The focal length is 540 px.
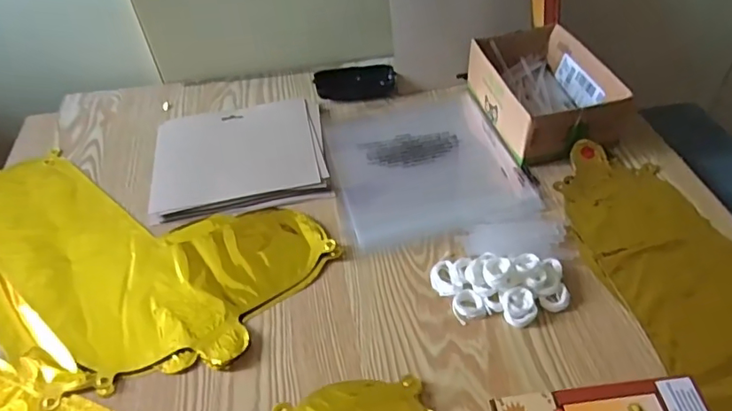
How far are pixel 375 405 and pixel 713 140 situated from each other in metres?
0.53

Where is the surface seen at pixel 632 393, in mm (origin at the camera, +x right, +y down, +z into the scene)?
(211, 149, 427)

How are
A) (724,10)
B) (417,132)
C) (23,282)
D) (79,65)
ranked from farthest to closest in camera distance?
(79,65)
(724,10)
(417,132)
(23,282)

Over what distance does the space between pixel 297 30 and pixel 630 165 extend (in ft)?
1.68

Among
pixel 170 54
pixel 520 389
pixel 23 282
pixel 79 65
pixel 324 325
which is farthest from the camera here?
pixel 79 65

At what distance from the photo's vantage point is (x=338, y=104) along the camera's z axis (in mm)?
742

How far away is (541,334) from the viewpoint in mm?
475

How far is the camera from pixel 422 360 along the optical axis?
464mm

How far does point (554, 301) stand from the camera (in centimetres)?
48.9

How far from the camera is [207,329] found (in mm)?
494

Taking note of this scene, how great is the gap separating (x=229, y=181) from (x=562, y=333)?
40.4cm

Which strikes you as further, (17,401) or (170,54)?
(170,54)

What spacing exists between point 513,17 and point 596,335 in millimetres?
470

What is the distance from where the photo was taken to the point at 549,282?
1.612ft

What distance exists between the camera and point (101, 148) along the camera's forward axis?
2.346ft

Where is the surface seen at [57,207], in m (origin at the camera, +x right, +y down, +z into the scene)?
(-0.361, 0.003, 0.630)

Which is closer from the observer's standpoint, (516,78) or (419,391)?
(419,391)

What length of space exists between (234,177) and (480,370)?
36.5 centimetres

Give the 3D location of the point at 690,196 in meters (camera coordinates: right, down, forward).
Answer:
(0.349, -0.010, 0.579)

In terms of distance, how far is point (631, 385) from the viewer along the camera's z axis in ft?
1.41

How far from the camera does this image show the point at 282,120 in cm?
71.2

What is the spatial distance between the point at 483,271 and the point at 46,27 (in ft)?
3.25

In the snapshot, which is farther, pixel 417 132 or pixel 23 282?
pixel 417 132
